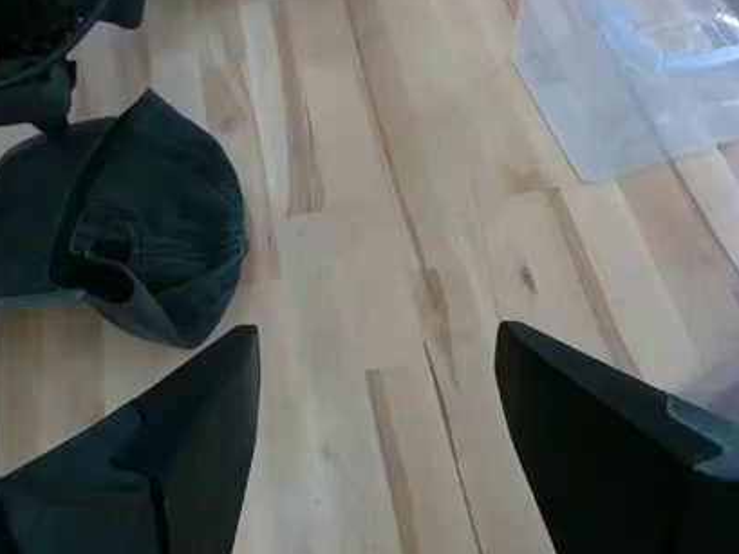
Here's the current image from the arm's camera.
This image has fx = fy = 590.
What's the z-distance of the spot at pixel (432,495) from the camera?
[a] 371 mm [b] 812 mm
a
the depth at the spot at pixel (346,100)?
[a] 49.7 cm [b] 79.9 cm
a
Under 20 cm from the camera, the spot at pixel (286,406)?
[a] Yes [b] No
b
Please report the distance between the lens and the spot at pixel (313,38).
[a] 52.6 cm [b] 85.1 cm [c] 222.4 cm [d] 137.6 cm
a
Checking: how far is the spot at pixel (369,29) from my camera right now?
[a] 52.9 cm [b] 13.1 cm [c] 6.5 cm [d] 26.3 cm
a
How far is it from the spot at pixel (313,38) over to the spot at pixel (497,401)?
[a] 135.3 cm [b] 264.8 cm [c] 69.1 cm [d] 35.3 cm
d
